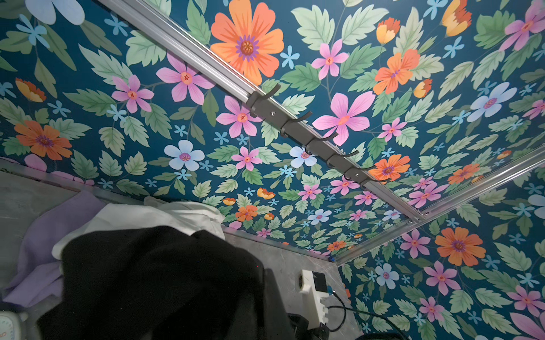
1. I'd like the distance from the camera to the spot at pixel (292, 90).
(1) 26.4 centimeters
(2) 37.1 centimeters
(2)
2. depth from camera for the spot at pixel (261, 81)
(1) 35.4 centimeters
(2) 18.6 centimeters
(1)
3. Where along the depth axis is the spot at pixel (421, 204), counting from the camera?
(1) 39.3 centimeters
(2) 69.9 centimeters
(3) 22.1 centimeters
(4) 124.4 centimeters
(2)
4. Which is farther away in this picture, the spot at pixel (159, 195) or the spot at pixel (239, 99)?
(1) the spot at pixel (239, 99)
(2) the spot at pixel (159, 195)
(2)
